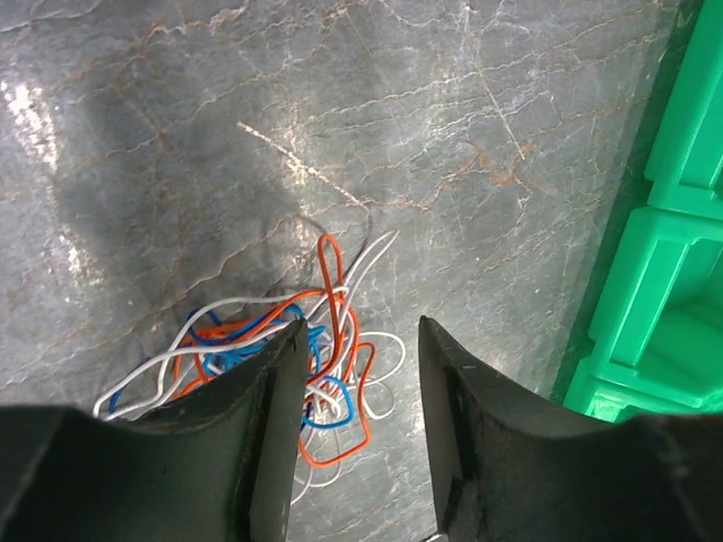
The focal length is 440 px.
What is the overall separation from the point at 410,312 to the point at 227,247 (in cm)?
10.5

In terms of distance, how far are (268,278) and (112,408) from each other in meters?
0.084

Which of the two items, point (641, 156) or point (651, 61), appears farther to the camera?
point (641, 156)

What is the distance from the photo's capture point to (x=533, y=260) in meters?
0.266

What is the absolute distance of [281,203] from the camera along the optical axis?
17.8cm

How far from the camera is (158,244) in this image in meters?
0.164

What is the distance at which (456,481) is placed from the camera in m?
0.084

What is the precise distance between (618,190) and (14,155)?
0.299 meters

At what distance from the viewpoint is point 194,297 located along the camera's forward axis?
179 mm

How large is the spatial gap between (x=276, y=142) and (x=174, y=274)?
0.064 metres

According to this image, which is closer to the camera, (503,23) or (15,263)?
(15,263)

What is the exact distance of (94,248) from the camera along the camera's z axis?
0.506 feet

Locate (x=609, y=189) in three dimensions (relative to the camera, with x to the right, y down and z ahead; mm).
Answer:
(148, -51, 270)

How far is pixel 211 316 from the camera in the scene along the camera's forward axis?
18.6 centimetres

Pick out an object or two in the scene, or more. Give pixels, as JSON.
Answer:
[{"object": "cables", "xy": [331, 339]}]

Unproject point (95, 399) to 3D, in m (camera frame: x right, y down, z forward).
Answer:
(-0.111, 0.052, 0.178)

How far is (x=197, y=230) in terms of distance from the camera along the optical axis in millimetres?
168

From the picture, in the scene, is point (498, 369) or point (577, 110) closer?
point (577, 110)
